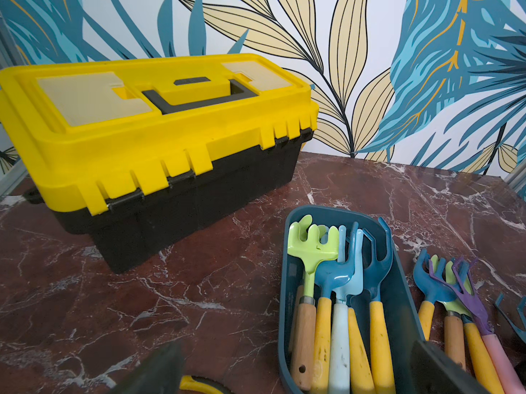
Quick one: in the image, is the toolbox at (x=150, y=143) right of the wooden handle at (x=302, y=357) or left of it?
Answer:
left
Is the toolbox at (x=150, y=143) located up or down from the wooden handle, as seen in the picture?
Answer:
up
